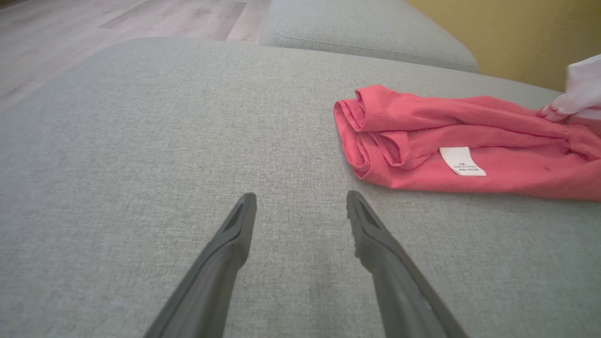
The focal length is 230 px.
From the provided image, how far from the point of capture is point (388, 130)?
6.90 inches

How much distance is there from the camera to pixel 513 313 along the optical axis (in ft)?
0.406

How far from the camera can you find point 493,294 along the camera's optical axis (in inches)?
5.07

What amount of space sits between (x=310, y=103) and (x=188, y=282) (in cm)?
19.5

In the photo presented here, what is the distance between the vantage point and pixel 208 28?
140.9 cm

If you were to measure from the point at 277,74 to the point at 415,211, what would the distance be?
0.205 metres

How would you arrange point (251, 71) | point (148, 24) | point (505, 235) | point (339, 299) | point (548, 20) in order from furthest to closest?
point (148, 24) → point (548, 20) → point (251, 71) → point (505, 235) → point (339, 299)

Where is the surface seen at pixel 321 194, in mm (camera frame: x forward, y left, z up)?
(157, -15, -12)

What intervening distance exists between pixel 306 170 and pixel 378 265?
10.1 centimetres

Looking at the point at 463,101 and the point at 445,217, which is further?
the point at 463,101

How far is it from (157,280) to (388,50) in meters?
0.592

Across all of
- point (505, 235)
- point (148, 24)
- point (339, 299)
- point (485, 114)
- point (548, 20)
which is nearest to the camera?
point (339, 299)

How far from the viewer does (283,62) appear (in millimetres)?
293

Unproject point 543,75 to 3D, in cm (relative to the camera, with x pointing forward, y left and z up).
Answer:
(50.2, -57.0, 23.6)

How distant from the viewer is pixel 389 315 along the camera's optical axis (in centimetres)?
6.7

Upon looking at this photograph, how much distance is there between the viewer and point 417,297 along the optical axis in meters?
0.060

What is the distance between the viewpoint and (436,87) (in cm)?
28.5

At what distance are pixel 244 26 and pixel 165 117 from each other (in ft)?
5.411

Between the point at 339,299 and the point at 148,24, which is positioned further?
the point at 148,24

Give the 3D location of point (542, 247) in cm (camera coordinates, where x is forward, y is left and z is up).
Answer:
(14.9, -16.8, -4.9)

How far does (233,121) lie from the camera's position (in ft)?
0.644

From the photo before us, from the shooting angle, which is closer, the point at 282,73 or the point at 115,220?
the point at 115,220
